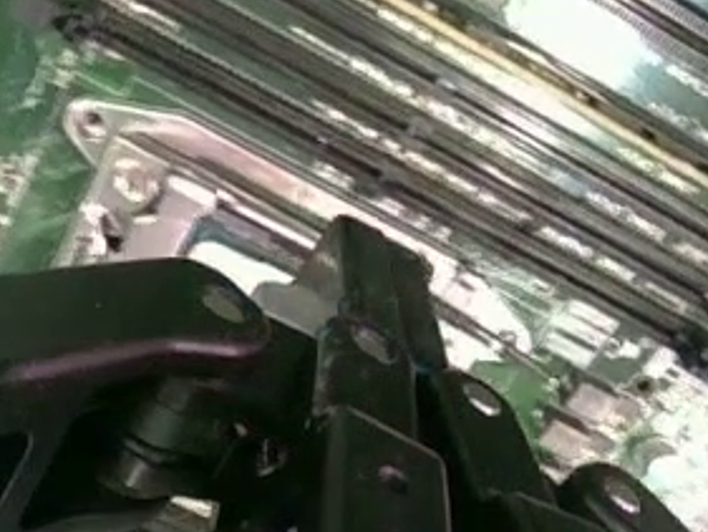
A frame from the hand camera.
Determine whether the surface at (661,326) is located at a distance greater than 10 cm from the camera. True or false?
true
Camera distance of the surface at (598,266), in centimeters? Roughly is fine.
The surface at (598,266) is at a depth of 21 cm.
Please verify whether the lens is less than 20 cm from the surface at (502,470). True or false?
true
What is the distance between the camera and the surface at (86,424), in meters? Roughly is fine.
The camera sees the surface at (86,424) at a depth of 0.11 m.
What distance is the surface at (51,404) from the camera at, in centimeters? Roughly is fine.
The surface at (51,404) lies at roughly 9 cm from the camera.
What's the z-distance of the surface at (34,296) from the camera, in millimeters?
The range from the camera to the surface at (34,296) is 99 mm.
